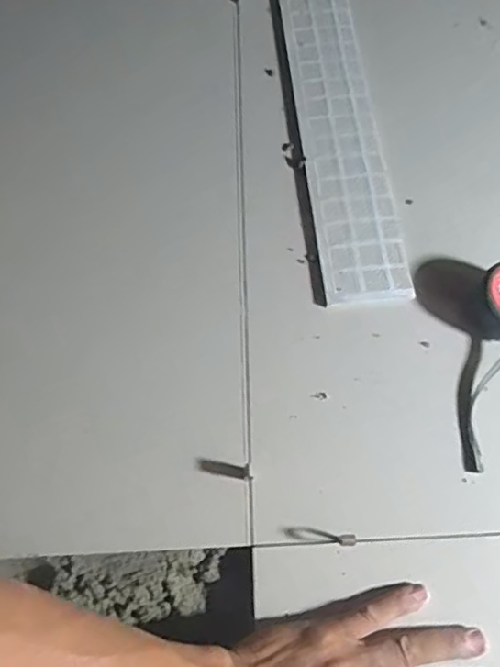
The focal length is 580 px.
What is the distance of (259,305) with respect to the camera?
1.578 feet

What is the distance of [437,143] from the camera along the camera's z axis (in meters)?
0.524

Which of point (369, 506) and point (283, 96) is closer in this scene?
point (369, 506)

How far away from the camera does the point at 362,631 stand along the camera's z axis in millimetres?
374

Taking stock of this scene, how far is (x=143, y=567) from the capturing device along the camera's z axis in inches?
16.18

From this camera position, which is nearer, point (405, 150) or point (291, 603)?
point (291, 603)

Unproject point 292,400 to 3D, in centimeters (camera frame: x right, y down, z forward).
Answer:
(3.4, 5.2, 44.7)

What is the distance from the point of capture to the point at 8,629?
0.266 meters

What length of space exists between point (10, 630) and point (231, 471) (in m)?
0.191

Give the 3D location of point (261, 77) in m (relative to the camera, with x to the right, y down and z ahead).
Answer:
(0.013, -0.250, 0.564)

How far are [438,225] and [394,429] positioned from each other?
0.606ft

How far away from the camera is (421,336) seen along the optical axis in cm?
46.1

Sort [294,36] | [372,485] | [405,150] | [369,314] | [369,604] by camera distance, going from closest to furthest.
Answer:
[369,604] → [372,485] → [369,314] → [405,150] → [294,36]

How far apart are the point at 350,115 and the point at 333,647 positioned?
0.443m

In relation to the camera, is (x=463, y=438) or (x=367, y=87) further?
(x=367, y=87)

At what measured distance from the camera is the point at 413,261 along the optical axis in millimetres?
482

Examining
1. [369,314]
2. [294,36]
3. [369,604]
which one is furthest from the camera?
[294,36]

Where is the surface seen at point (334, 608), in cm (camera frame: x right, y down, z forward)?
(5.8, 18.7, 38.8)

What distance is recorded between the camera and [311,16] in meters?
0.594

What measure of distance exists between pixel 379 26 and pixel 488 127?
0.531 feet

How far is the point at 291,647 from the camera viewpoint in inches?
14.22

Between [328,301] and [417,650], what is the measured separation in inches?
10.30

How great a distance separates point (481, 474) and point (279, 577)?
16.6 cm
